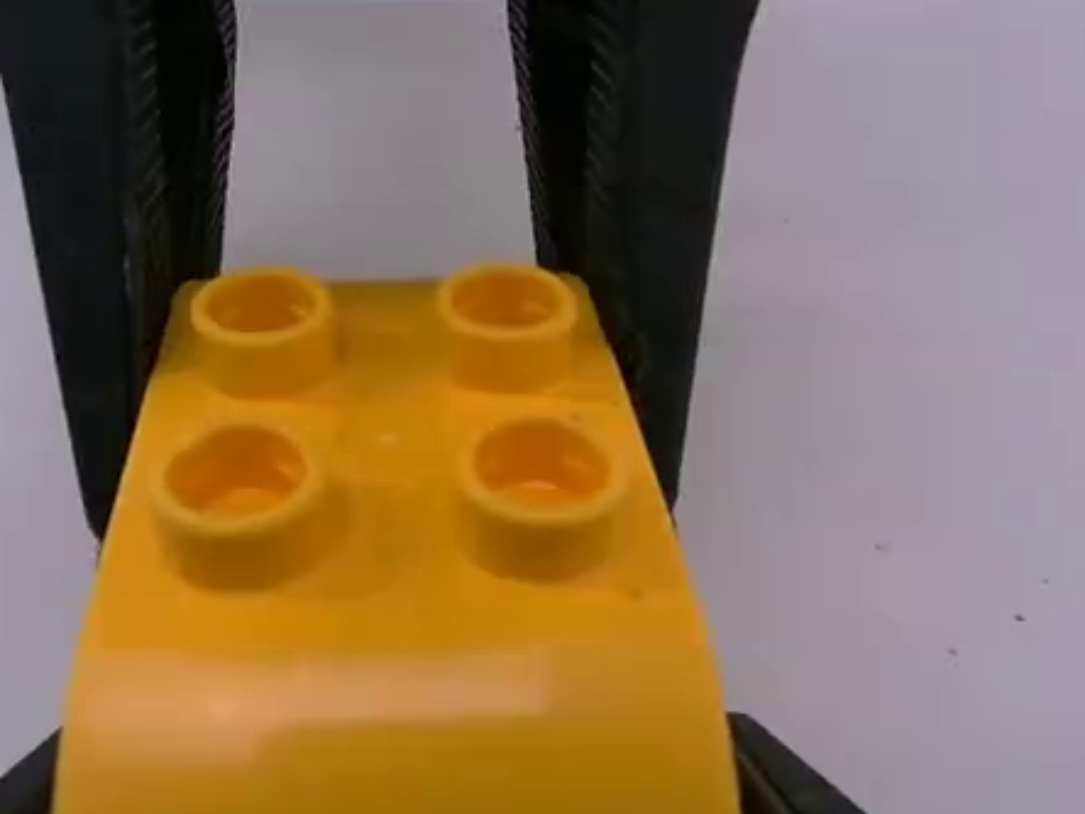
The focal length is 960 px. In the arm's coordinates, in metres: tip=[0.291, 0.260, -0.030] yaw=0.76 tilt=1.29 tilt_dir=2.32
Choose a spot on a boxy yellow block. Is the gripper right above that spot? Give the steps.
Boxy yellow block: at (394, 741)
Going straight down, the gripper lands at: (423, 773)
Offset right in the image ≈ -0.002 m
Offset up in the image ≈ -0.023 m, after correcting for the viewing angle (in raw pixels, the point is above the landing spot)
Image right, in the arm's axes = (cos(yaw), sin(yaw)) = (cos(0.76), sin(0.76)) = (0.725, 0.689)
Image up, in the arm's axes = (-sin(yaw), cos(yaw)) = (-0.689, 0.725)
Move = offset right × image right + offset up × image up = -0.002 × (0.725, 0.689) + (-0.023) × (-0.689, 0.725) = (0.014, -0.018) m
Target = tip + move = (0.291, 0.260) + (0.014, -0.018) = (0.305, 0.242) m
Length of the move = √(0.014² + (-0.018)²) = 0.023 m
Lined up (within 0.02 m)? 0.023 ≥ 0.02, so no
